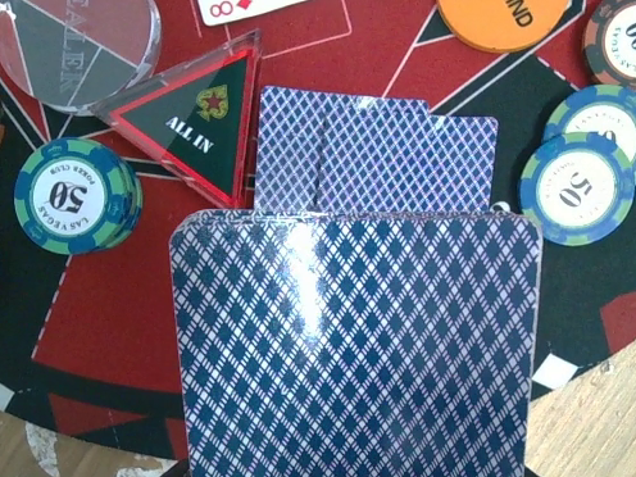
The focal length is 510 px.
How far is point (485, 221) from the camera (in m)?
0.07
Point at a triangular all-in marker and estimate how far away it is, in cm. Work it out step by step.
Pixel: (187, 116)
Endpoints: (98, 106), (249, 120)
Size in the image = sqrt((249 - 98)^2 + (120 - 106)^2) = 152 px
True size ≈ 5.6 cm
Distance = focal length * true size / size in the image = 510 * 5.6 / 152 = 18.8 cm
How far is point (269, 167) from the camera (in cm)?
18.0
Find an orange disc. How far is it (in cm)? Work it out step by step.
Pixel: (495, 23)
Endpoints: (446, 23), (557, 23)
Size in the image = 557 - 446 = 111 px
True size ≈ 4.0 cm
Distance = focal length * true size / size in the image = 510 * 4.0 / 111 = 18.4 cm
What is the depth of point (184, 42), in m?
0.19
